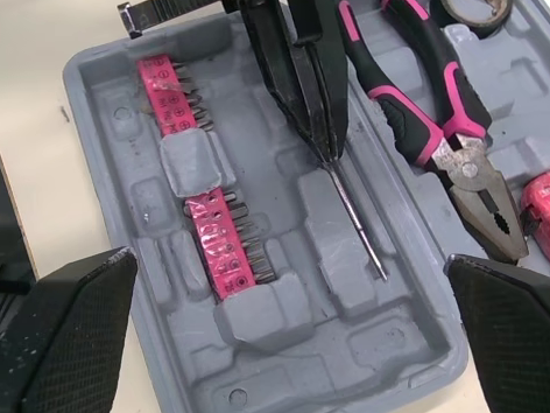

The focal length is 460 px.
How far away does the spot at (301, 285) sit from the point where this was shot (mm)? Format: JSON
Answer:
{"value_mm": 186}
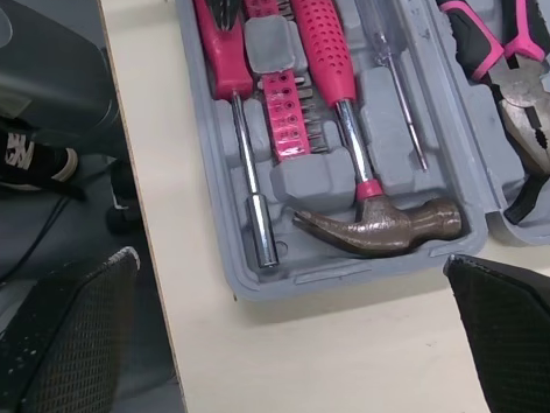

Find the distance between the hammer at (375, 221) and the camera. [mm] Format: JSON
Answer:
{"value_mm": 205}
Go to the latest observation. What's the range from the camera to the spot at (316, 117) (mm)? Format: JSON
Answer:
{"value_mm": 227}
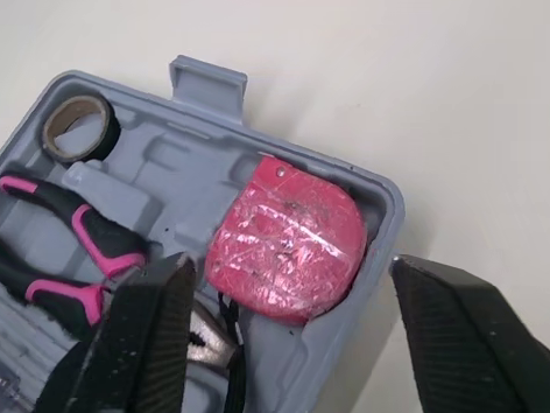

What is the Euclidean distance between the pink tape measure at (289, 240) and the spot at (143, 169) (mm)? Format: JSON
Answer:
{"value_mm": 83}
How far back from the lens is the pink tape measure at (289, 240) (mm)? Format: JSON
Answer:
{"value_mm": 162}
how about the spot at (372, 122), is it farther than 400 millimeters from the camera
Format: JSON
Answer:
{"value": false}
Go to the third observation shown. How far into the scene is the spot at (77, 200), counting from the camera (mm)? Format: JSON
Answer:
{"value_mm": 203}
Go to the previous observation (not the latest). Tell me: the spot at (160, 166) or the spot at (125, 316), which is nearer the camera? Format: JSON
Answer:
{"value": "spot at (125, 316)"}
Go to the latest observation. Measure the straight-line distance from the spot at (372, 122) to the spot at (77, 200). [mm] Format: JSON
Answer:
{"value_mm": 135}
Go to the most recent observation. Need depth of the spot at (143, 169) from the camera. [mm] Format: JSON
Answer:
{"value_mm": 206}
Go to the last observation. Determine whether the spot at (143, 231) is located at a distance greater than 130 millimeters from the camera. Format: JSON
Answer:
{"value": true}
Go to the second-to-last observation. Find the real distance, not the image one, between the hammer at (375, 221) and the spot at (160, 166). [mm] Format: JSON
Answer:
{"value_mm": 108}
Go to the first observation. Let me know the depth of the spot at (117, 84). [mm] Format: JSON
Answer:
{"value_mm": 228}
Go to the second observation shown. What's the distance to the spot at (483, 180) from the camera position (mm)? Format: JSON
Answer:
{"value_mm": 214}
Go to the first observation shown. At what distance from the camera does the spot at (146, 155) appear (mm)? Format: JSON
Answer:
{"value_mm": 214}
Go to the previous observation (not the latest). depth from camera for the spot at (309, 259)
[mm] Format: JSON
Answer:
{"value_mm": 208}
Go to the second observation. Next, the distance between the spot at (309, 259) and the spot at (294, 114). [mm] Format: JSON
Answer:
{"value_mm": 69}
